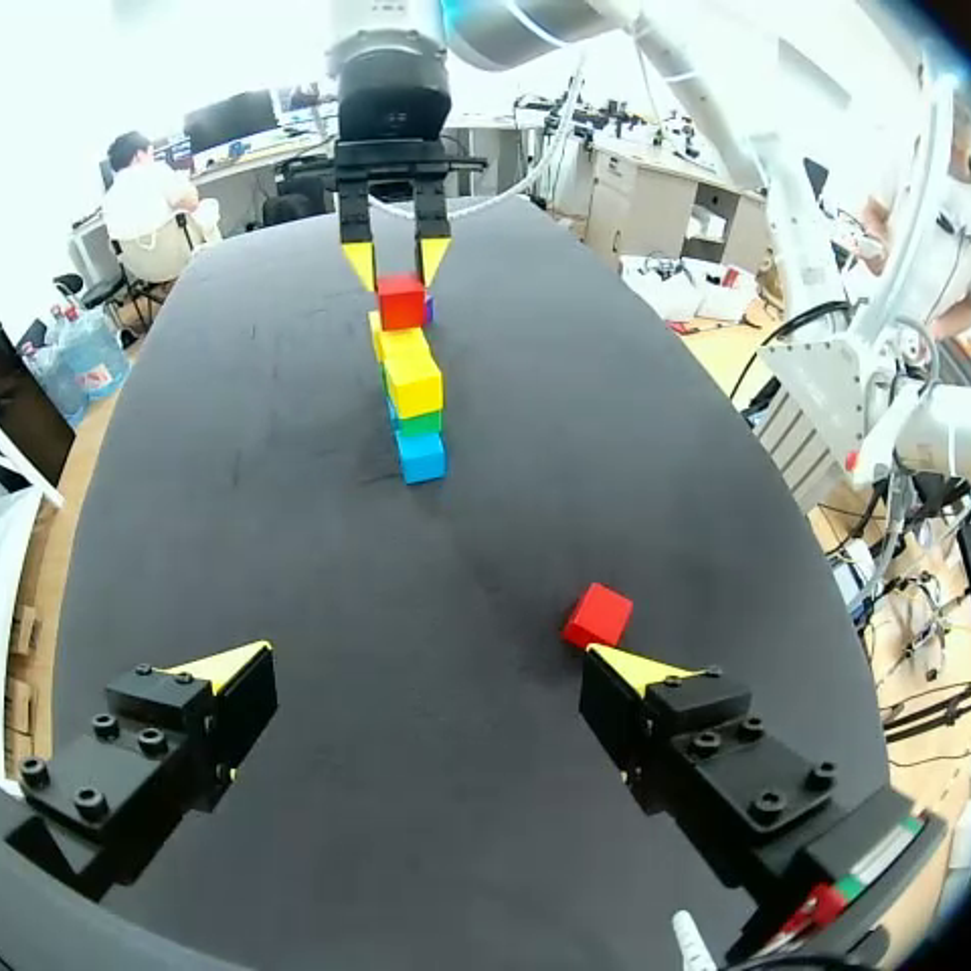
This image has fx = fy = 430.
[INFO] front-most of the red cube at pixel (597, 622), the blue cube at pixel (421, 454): the red cube
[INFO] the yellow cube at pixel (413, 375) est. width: 33mm
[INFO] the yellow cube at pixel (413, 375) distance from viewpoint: 260mm
